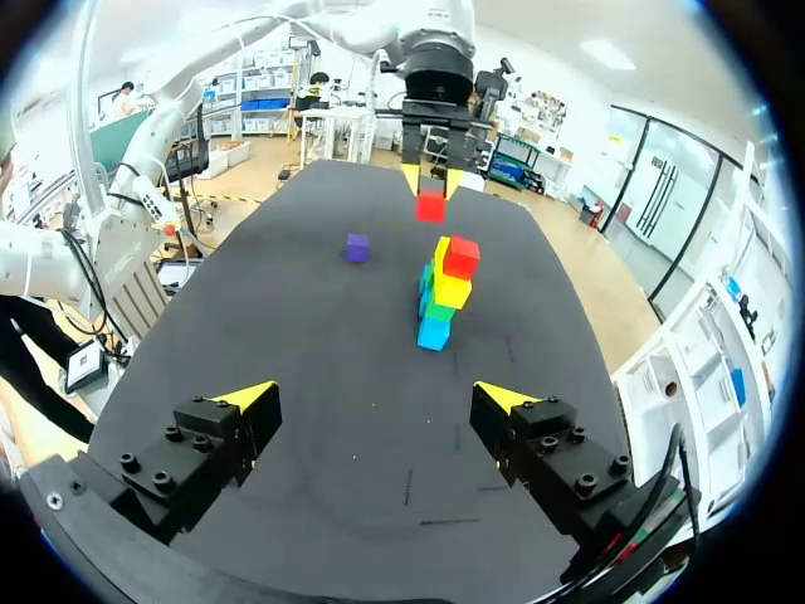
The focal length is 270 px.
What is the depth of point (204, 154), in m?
1.392
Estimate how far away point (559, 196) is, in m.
3.772
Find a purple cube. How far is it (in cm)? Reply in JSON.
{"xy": [356, 242], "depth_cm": 38.4}
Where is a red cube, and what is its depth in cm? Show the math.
Position in the image: (462, 257)
Opposite edges: (445, 253), (479, 264)
Size in the image = sqrt((479 - 445)^2 + (264 - 253)^2) = 36 px
Physical size: about 3.5 cm
Distance from the camera = focal length * physical size / size in the image = 270 * 3.5 / 36 = 26.2 cm
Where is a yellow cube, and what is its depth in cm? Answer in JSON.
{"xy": [450, 290], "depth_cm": 26.4}
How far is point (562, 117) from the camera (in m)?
3.058
